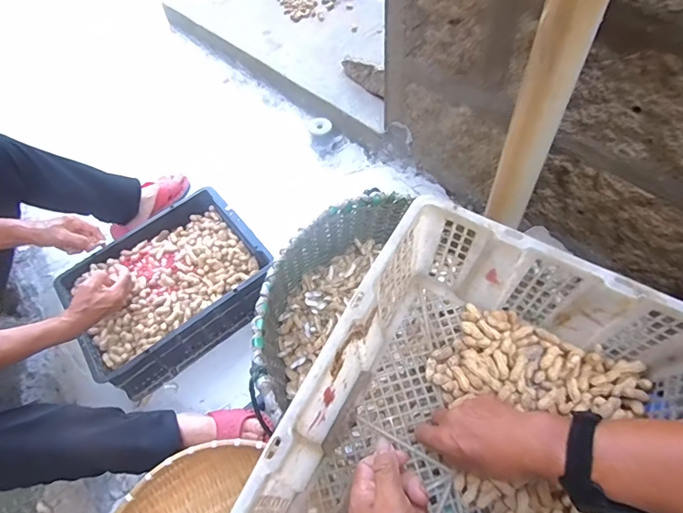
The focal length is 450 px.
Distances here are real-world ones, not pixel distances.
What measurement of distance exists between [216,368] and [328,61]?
38.37 inches

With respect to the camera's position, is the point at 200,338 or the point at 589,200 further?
the point at 200,338

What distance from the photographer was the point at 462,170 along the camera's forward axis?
104.2 centimetres

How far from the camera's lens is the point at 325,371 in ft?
1.44

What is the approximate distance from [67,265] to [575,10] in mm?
1212

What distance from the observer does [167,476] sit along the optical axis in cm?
72.9

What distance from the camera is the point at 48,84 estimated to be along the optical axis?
1779mm

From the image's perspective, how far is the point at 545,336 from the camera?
0.59m

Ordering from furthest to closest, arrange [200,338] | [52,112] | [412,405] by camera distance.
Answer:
[52,112], [200,338], [412,405]

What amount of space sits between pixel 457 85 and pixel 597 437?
0.71 meters

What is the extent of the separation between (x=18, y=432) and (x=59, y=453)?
0.07 metres

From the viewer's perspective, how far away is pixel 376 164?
3.976 ft

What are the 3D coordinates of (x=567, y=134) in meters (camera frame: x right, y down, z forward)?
(0.398, -0.214, 0.786)

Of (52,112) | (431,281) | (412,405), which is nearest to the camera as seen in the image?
(412,405)

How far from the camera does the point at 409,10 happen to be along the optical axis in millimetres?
858

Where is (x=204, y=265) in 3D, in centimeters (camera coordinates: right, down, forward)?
(-30.2, 2.0, 98.4)

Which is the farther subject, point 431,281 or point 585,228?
point 585,228

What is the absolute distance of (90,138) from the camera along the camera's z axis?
154.1 cm

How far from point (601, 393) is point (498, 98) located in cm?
55.8

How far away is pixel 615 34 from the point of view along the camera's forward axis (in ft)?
2.08

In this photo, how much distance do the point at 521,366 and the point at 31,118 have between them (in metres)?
1.80

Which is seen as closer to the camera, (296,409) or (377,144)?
(296,409)

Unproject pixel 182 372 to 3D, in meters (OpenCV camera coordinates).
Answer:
(-0.342, 0.249, 0.958)
